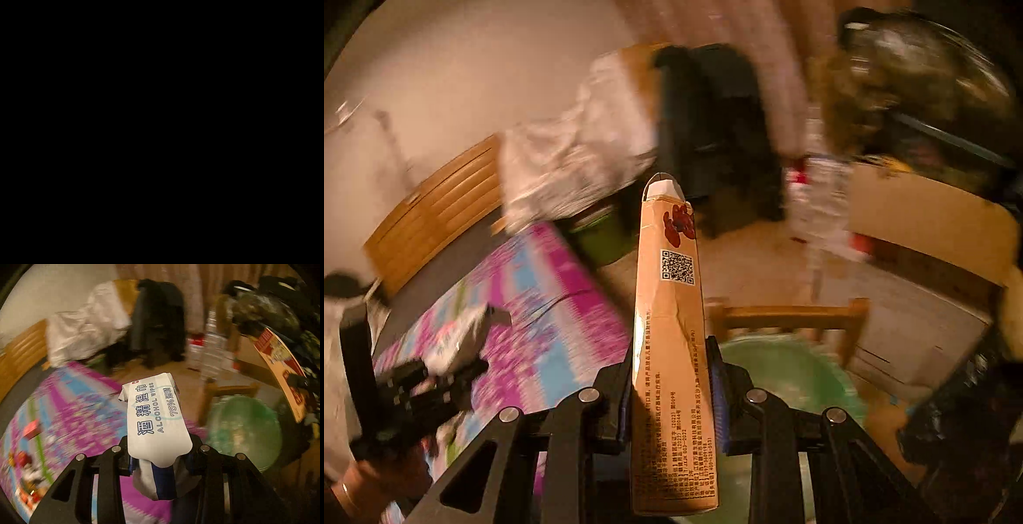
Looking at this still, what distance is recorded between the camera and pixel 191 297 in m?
0.84

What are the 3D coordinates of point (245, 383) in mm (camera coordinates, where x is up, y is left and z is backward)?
(78, -527, -630)

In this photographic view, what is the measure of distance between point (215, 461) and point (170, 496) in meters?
0.04

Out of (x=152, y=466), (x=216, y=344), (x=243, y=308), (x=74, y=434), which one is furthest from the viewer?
(x=216, y=344)

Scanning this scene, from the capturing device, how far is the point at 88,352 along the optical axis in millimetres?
985

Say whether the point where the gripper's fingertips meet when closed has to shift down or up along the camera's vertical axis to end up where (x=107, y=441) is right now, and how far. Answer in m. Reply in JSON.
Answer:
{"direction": "down", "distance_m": 0.082}

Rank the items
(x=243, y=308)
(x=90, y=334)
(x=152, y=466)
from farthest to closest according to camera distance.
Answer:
(x=90, y=334), (x=243, y=308), (x=152, y=466)

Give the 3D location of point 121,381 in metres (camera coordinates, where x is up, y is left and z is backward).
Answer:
(0.172, 0.442, -1.323)

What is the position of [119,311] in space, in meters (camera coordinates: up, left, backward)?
(0.921, 0.455, -1.048)

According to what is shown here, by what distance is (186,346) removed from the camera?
1293 millimetres

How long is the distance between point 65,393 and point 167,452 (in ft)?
1.93

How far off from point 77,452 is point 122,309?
1.36 meters

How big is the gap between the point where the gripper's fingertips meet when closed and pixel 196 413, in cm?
91.9

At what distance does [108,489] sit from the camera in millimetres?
43

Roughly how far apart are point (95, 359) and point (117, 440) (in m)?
1.08

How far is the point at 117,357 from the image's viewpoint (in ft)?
4.51

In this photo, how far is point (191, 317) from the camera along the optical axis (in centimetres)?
97.2

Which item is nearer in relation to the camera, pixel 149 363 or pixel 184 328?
pixel 184 328

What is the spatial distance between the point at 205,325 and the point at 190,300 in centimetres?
29.4

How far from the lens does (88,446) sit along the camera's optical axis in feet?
0.89

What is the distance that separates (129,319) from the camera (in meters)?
1.06

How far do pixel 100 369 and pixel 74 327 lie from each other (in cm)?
56.1

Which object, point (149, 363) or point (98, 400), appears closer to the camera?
point (98, 400)

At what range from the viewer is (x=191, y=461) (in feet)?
0.23

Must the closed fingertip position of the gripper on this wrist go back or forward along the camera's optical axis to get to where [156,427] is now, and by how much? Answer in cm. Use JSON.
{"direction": "back", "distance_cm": 4.8}

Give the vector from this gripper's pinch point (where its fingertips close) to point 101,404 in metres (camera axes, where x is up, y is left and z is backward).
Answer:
(0.010, 0.199, -0.248)

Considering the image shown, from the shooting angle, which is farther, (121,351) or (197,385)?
(121,351)
